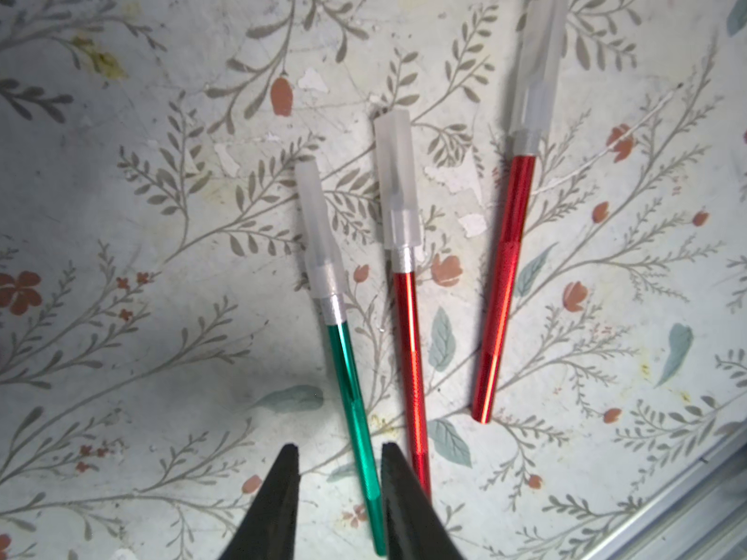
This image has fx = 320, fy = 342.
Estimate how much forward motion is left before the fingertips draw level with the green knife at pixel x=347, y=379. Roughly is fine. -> 0.02 m ahead.
